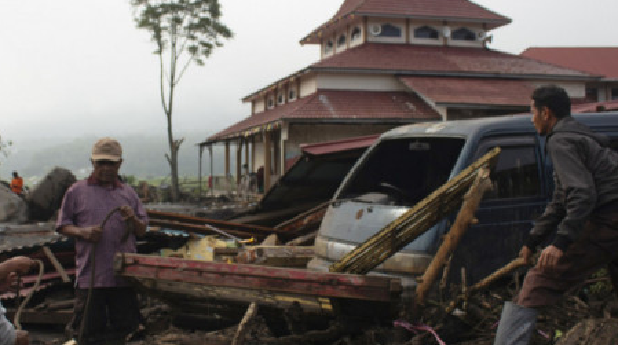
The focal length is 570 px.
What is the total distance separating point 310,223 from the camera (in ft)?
27.5

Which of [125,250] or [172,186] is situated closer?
[125,250]

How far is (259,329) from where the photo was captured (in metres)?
4.38

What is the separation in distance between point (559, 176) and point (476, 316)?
1.25m

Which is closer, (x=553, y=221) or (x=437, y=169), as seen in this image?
(x=553, y=221)

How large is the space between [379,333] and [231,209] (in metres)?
12.7

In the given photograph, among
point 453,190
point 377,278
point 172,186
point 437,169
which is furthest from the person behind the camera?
point 172,186

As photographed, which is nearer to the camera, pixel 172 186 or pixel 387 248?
pixel 387 248

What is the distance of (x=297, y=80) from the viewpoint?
26.1 m

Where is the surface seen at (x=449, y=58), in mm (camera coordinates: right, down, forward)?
(6249, -5119, 26400)

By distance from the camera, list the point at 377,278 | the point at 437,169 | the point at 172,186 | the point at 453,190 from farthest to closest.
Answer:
1. the point at 172,186
2. the point at 437,169
3. the point at 453,190
4. the point at 377,278

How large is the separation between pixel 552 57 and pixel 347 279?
41.8 m

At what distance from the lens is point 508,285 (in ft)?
15.1

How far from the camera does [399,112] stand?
22.4 meters

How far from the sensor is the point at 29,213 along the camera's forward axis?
14.5m

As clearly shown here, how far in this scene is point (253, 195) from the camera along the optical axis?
24.2 meters

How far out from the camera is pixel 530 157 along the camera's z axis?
5117 millimetres

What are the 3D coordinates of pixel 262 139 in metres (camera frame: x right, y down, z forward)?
(-2.46, -1.71, 29.46)

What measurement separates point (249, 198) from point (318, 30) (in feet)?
36.6

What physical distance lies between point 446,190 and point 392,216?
27.1 inches

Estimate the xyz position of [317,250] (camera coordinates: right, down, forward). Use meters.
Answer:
(0.07, 0.74, 5.35)

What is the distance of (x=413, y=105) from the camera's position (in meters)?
23.2

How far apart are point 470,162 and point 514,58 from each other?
80.3 ft
